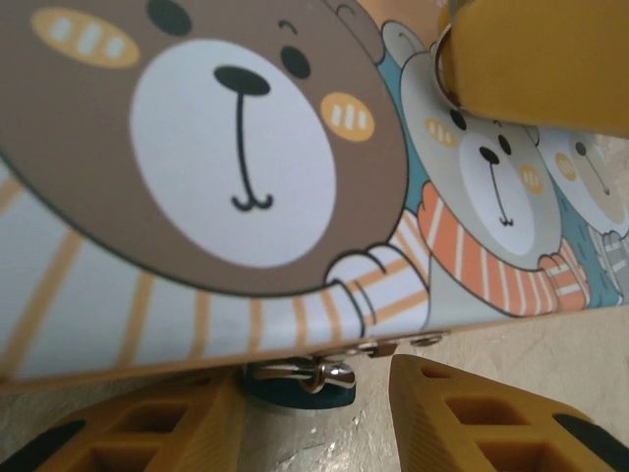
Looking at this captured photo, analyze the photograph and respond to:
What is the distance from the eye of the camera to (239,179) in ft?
0.127

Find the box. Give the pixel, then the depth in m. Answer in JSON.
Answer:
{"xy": [246, 147], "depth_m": 0.040}

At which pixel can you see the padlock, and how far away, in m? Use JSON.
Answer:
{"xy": [295, 386], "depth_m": 0.087}

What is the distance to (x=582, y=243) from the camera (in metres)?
0.078

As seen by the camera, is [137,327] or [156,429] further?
[156,429]

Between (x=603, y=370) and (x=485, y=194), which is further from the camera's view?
(x=603, y=370)

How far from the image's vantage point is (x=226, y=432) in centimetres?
7.7

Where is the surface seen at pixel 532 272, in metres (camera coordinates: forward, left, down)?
(0.063, -0.036, 0.006)

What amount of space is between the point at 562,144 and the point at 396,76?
0.055 m

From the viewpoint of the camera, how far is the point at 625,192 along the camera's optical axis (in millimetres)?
353

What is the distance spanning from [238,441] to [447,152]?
7.6 centimetres

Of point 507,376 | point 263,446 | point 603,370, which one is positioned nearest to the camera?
point 263,446

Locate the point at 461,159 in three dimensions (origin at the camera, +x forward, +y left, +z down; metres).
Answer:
(0.063, -0.025, -0.012)

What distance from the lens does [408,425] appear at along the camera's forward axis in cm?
7.8

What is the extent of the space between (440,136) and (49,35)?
0.171 feet

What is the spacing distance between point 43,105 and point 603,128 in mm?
63

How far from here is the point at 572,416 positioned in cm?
6.2

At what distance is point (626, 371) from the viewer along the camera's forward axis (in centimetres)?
23.2

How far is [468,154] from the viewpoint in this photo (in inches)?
2.54
